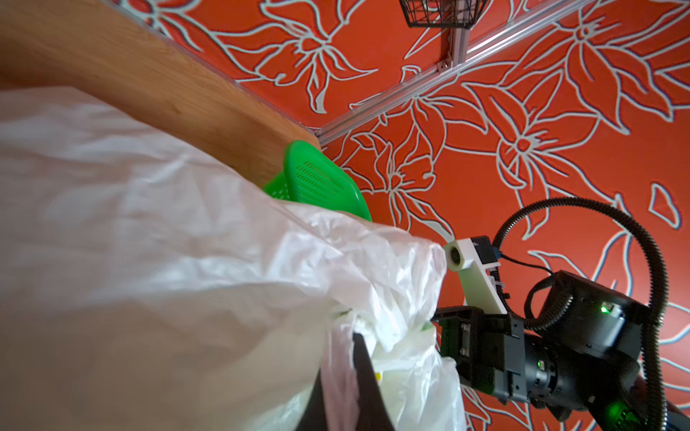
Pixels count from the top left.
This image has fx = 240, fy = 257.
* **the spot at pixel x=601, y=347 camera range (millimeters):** 229
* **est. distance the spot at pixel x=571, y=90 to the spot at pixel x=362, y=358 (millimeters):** 709
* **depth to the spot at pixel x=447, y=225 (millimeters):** 601
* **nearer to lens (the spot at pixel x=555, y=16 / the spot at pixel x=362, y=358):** spot at pixel x=362, y=358
